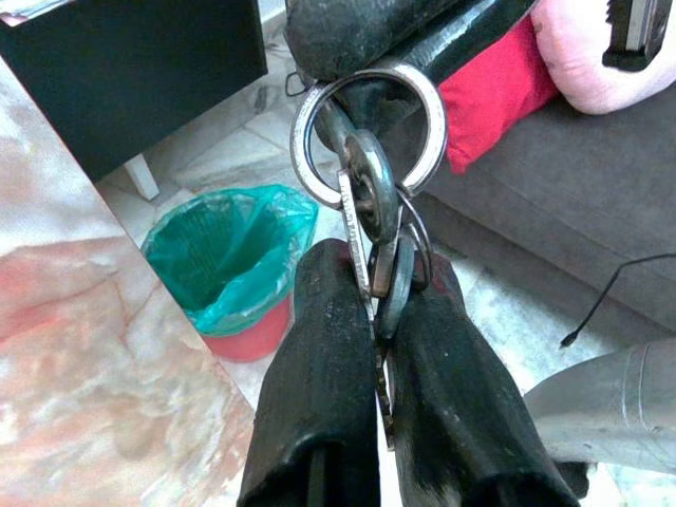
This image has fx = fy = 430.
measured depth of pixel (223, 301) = 65 cm
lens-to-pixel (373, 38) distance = 7 cm
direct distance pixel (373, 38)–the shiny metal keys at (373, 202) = 3 cm
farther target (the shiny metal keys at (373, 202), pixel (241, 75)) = pixel (241, 75)
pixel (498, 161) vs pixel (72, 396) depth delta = 41 cm
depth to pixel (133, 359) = 29 cm
